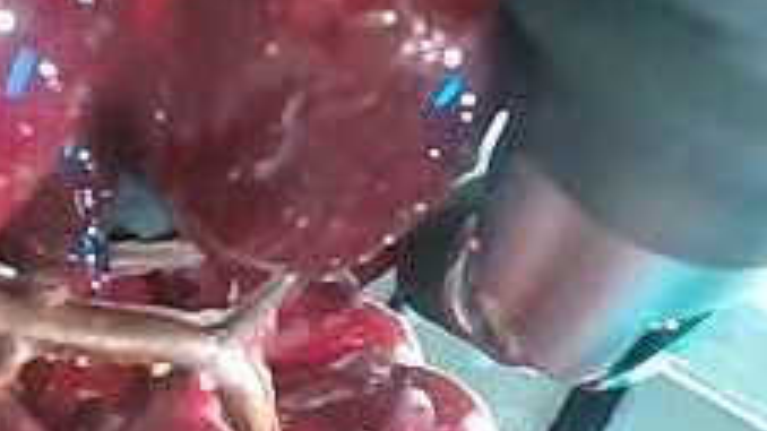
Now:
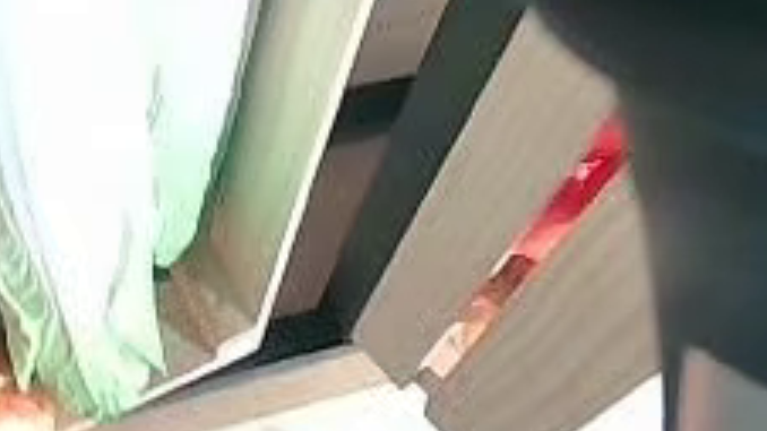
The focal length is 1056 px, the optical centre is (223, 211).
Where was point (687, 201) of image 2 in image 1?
on the gripper
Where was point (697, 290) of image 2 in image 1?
on the gripper
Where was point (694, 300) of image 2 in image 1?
on the gripper
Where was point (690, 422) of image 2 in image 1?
on the gripper
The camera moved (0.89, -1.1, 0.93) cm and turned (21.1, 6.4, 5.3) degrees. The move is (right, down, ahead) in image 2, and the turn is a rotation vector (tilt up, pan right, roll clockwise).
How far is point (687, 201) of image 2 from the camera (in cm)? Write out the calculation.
In image 1: it moves with the camera, so can't triangulate
Depth by eye ≈ 6.6 cm
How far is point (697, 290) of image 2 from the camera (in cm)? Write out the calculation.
In image 1: it moves with the camera, so can't triangulate
Depth by eye ≈ 6.9 cm
